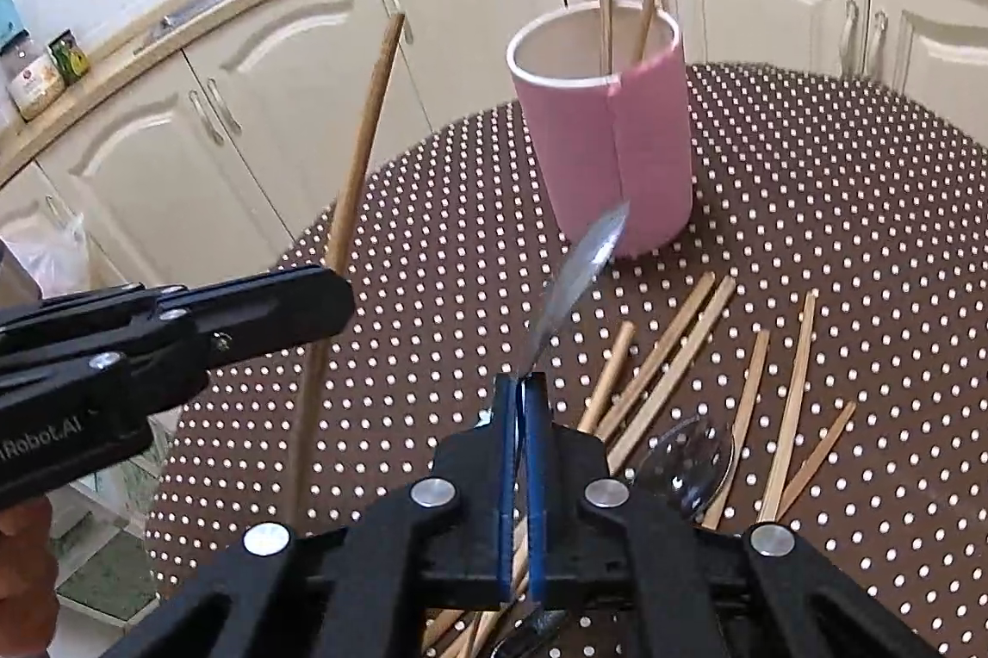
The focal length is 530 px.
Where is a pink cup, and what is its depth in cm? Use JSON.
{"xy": [612, 138], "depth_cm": 22.1}
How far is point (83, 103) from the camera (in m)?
0.79
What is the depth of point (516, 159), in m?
0.36
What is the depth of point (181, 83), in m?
0.89
